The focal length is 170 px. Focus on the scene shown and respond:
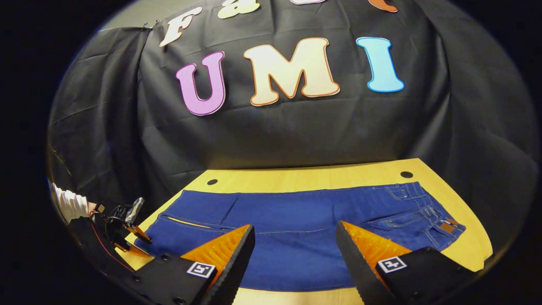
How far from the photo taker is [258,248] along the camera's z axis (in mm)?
345

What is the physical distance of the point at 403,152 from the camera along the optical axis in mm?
573

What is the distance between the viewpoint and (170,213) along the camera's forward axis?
517 millimetres

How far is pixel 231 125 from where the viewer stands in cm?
68.7

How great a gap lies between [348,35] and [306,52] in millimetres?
208

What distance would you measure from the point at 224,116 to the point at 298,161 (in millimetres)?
388

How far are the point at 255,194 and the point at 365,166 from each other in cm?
46.8

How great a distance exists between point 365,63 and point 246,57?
47.8 centimetres

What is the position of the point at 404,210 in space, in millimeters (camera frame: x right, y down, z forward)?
(356, 183, 316)

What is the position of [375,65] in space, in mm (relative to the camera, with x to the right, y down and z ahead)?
(393, -396, 467)

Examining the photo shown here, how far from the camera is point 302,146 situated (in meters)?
0.671

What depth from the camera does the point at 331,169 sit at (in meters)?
0.659

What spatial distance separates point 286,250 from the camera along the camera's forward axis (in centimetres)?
32.4

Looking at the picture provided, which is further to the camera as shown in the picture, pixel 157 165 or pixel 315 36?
pixel 157 165

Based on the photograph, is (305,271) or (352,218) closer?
(305,271)

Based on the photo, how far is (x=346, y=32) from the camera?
1.478 ft

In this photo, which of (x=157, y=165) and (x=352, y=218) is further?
(x=157, y=165)
